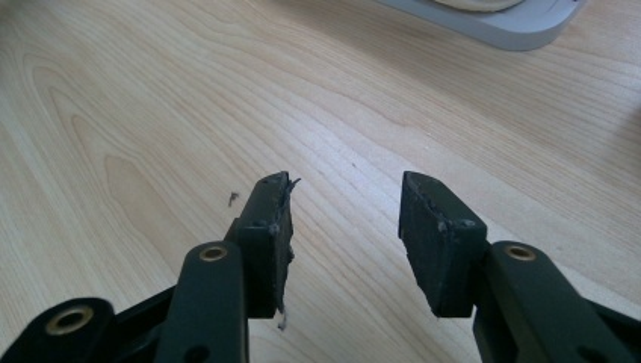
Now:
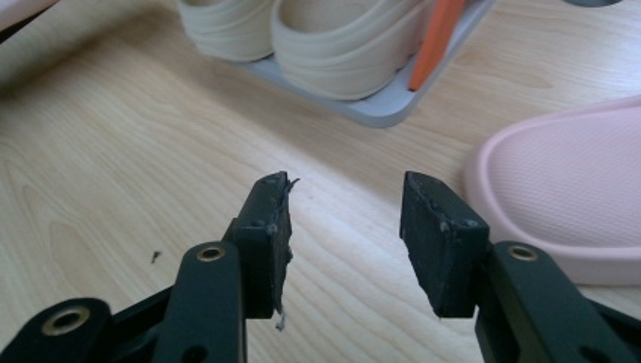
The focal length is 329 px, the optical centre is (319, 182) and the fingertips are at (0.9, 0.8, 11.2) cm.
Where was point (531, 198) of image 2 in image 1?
out of view
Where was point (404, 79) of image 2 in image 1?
out of view
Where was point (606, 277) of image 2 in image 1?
out of view
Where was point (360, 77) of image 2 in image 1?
out of view
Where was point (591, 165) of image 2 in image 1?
out of view
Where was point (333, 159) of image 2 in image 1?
[457, 89]
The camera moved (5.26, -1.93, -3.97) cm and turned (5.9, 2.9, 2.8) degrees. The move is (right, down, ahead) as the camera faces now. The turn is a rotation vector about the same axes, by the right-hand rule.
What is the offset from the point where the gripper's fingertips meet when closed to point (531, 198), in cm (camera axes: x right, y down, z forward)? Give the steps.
Match in image 1: out of view, so can't triangulate
Depth ≈ 15.0 cm
Right of the camera ≈ 9.8 cm
Down from the camera ≈ 0.8 cm
Offset = (right, down, depth) - fingertips = (9.8, 0.8, 15.0) - (0.9, 0.8, 11.2) = (8.9, 0.0, 3.8) cm
If I closed now, would that point be between the fingertips? no
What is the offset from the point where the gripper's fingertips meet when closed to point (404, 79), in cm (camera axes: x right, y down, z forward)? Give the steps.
Match in image 1: out of view, so can't triangulate
Depth ≈ 22.5 cm
Right of the camera = (x - centre x) × depth / focal length = (404 - 319) × 22.5 / 329 = 5.8 cm
Down from the camera = (y - centre y) × depth / focal length = (79 - 182) × 22.5 / 329 = -7.0 cm
Offset = (right, down, depth) - fingertips = (5.8, -7.0, 22.5) - (0.9, 0.8, 11.2) = (4.9, -7.8, 11.3) cm
If I closed now, would that point be between the fingertips? no
